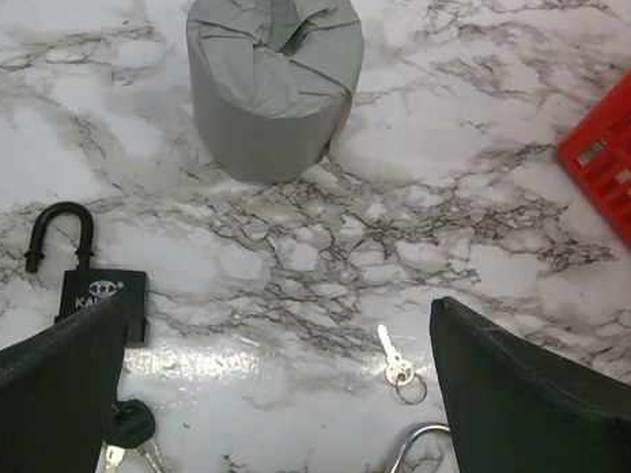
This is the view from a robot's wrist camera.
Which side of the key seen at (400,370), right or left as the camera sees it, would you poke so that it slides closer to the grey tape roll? right
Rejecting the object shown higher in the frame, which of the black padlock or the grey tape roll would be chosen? the black padlock
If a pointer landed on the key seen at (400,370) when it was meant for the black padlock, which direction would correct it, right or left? left
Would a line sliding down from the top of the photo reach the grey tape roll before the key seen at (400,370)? yes
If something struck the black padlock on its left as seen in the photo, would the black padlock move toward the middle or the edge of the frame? the middle
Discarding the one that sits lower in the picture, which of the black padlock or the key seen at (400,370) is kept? the black padlock
